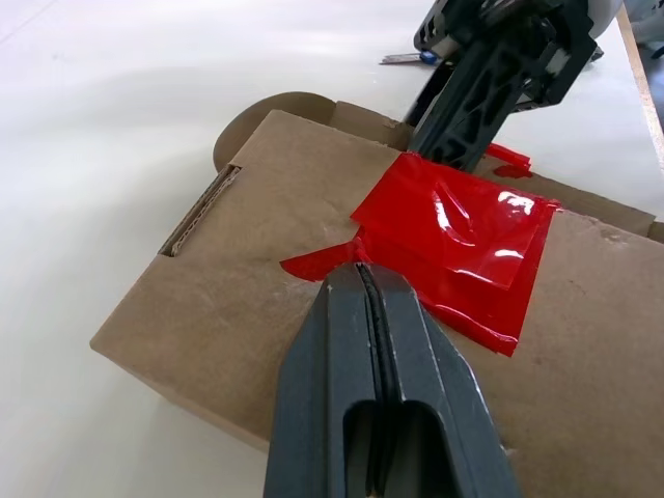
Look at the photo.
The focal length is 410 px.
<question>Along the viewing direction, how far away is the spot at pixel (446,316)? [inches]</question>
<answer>That's 4.1 in.</answer>
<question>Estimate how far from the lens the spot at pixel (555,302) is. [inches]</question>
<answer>Estimated at 4.1 in.</answer>
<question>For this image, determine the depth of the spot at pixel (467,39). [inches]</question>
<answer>Looks like 5.6 in.</answer>
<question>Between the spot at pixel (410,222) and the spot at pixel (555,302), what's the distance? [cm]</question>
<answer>Close to 4.3 cm.</answer>
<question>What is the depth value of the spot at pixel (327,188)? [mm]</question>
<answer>Looks like 126 mm.</answer>
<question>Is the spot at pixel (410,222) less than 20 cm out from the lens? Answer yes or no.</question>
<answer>yes</answer>
